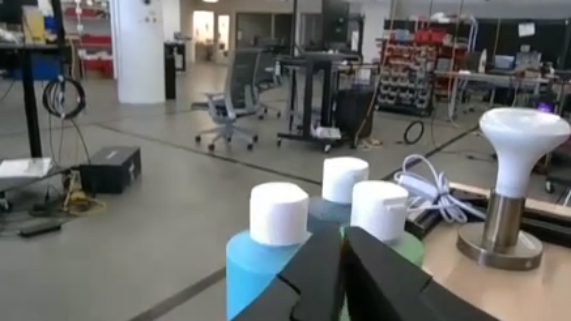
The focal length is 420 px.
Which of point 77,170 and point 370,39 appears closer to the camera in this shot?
point 77,170

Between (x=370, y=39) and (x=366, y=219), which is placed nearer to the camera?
(x=366, y=219)

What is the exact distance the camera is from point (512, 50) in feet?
18.124

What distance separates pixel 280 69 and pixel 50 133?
97.33 inches

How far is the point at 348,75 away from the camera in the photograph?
4.859 m

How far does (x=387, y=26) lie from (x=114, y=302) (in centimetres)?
513.8

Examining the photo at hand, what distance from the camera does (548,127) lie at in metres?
0.442

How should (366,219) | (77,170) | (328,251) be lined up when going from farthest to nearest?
(77,170) → (366,219) → (328,251)

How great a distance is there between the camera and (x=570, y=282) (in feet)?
1.464

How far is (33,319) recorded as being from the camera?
5.406 ft

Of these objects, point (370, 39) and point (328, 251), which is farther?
point (370, 39)

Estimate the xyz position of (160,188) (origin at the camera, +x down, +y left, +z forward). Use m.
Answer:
(0.199, 0.882, 3.020)

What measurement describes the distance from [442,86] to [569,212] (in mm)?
6009

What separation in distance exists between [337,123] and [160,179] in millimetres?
2025

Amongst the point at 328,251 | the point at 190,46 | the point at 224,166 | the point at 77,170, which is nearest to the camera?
the point at 328,251

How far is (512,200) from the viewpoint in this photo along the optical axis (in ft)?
1.579

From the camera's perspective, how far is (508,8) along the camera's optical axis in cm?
552.0

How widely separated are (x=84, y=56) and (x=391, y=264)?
258.43 inches

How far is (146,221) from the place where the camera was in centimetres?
252.6

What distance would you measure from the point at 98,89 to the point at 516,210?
6.277 meters

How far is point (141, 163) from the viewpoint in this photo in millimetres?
3518

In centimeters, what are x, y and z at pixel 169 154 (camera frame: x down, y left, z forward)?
(-5.1, 103.5, 383.0)

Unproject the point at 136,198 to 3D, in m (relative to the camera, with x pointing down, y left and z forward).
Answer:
(0.255, 0.978, 2.822)
